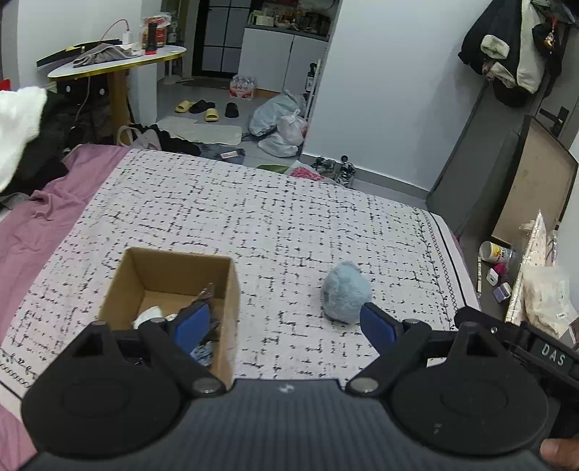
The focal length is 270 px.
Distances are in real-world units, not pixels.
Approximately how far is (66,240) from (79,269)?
116 millimetres

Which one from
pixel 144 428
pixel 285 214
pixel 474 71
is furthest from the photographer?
pixel 474 71

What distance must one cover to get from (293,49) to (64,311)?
260.3 cm

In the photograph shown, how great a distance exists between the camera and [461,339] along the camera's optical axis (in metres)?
0.075

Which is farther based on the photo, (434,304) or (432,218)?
(432,218)

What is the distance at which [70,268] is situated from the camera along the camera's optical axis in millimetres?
365

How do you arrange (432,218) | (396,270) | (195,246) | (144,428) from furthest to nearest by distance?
(432,218) → (396,270) → (195,246) → (144,428)

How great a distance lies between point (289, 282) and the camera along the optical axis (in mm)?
446

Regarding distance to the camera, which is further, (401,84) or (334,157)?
(334,157)

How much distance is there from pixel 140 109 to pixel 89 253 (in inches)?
59.67

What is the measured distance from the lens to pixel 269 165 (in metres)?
1.520

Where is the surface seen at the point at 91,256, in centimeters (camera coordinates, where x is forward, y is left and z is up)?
(38.0, 33.8, -2.5)

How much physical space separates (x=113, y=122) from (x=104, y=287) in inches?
33.94

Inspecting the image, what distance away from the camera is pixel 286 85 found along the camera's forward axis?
231.5cm

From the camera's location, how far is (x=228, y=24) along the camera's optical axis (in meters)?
2.242

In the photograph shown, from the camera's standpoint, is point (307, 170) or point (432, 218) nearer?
point (432, 218)

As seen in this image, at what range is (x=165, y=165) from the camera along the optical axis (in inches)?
24.39

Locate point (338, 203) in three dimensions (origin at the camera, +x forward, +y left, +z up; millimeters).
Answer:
(626, -124, 92)

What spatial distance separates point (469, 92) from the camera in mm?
1092

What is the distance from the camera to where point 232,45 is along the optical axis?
2438 millimetres

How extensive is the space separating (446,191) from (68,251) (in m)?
1.776

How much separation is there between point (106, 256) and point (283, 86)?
249.7cm

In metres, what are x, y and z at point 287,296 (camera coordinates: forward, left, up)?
(0.427, -0.003, -0.087)
